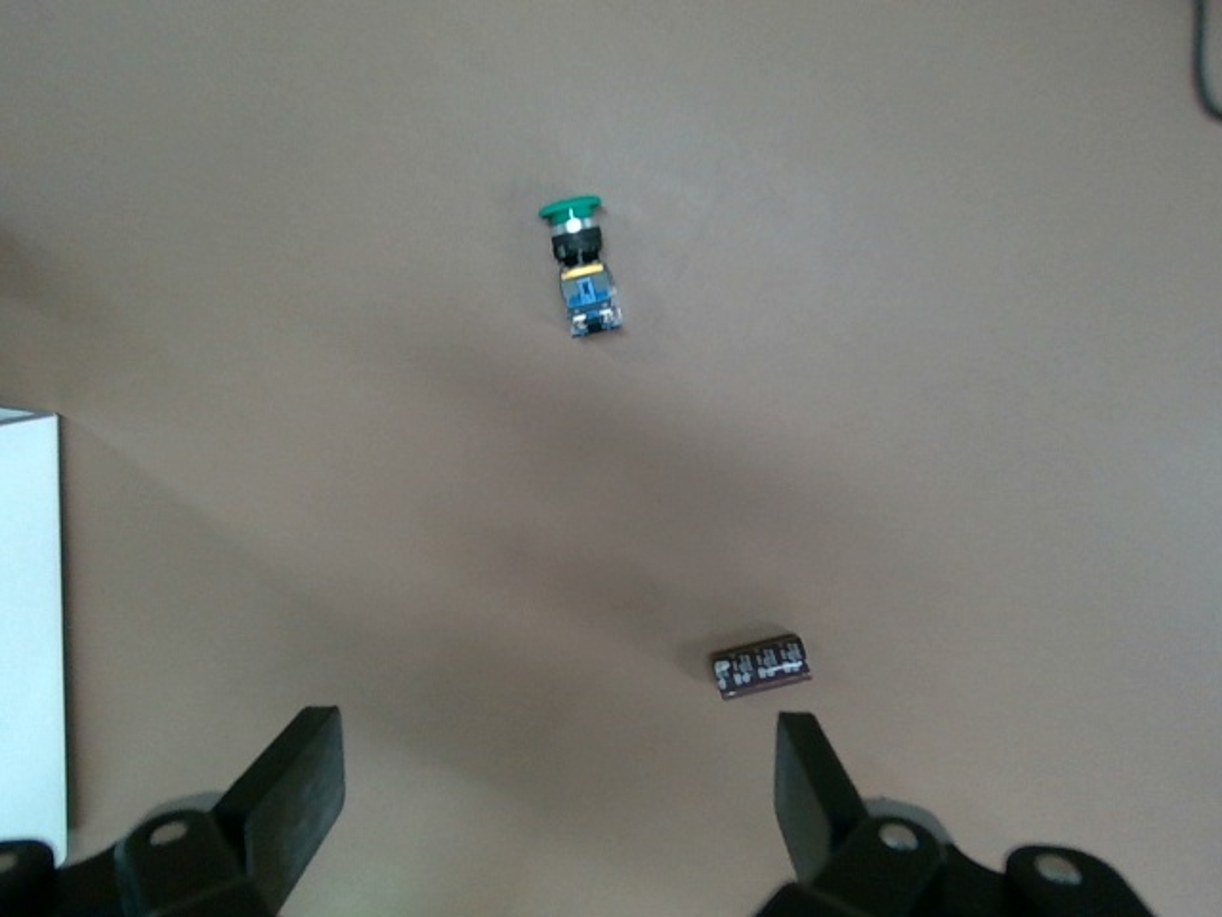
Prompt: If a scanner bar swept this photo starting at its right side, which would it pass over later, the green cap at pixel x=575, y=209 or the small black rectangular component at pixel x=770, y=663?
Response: the green cap

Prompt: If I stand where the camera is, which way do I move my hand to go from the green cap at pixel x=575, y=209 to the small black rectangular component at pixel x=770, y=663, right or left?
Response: right

